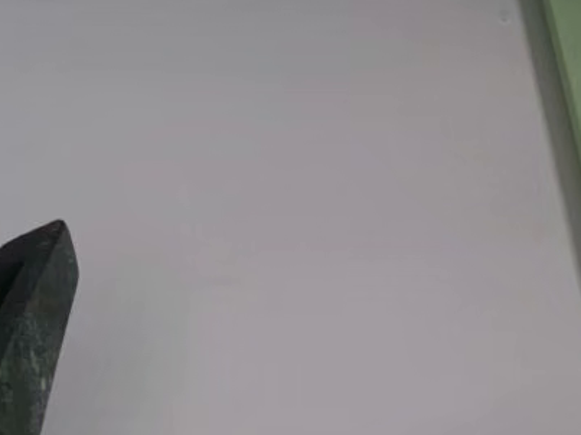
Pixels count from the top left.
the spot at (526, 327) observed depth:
346mm.
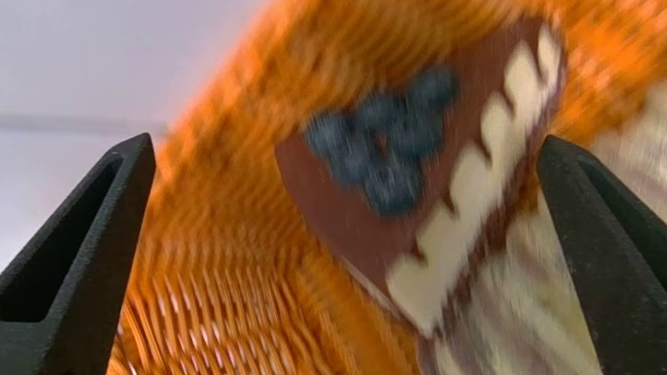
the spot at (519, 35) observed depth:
172mm.
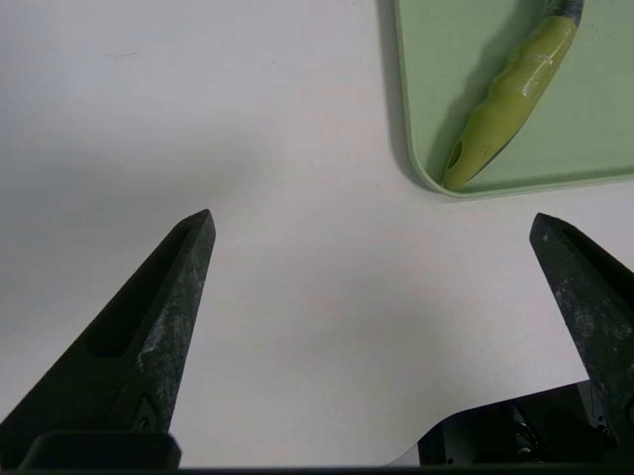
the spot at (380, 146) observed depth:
255mm.
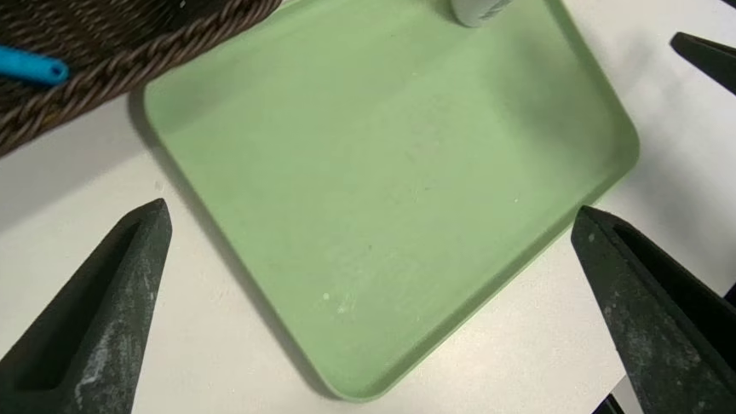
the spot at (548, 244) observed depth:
472mm.
